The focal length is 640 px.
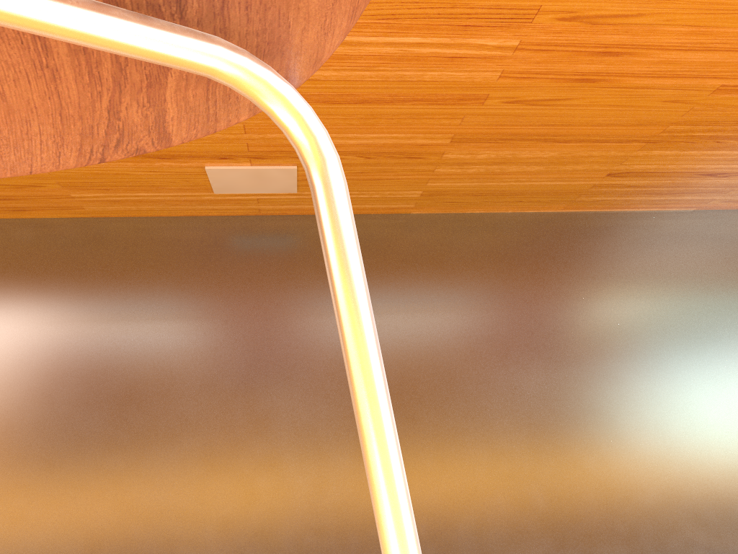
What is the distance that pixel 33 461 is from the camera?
90 cm

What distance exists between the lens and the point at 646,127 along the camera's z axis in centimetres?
75

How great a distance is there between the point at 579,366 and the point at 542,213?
0.26m

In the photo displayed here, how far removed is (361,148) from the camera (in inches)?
30.6

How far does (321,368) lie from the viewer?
38.2 inches

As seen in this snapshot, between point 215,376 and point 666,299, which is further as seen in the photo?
point 666,299

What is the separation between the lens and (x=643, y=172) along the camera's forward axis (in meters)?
0.90

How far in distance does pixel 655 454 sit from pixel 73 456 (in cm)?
87

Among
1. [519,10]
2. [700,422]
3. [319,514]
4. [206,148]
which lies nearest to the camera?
[519,10]

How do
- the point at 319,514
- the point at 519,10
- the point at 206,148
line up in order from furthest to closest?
the point at 319,514 → the point at 206,148 → the point at 519,10

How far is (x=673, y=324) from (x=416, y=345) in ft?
1.41

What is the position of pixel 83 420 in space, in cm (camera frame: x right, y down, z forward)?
(-41, 21, 92)

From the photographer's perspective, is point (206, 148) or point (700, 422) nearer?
point (206, 148)

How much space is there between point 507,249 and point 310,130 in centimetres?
88

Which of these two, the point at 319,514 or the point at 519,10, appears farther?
the point at 319,514

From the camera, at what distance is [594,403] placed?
1.00 metres

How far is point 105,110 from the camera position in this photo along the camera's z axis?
214mm

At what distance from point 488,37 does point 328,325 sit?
540mm

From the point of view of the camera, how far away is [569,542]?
955 mm

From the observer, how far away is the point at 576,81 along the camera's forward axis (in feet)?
2.10

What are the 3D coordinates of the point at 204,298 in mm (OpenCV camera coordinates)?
(-251, 32, 974)

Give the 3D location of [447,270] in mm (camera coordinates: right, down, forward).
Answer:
(126, -10, 1024)

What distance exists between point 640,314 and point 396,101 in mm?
615
